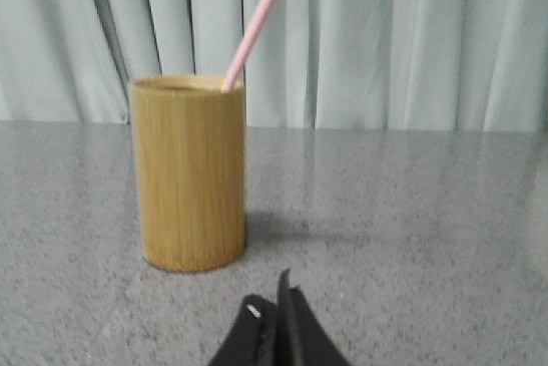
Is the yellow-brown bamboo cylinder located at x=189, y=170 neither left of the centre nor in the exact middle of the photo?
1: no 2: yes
1
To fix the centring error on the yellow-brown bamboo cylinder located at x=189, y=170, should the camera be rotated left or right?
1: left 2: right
1
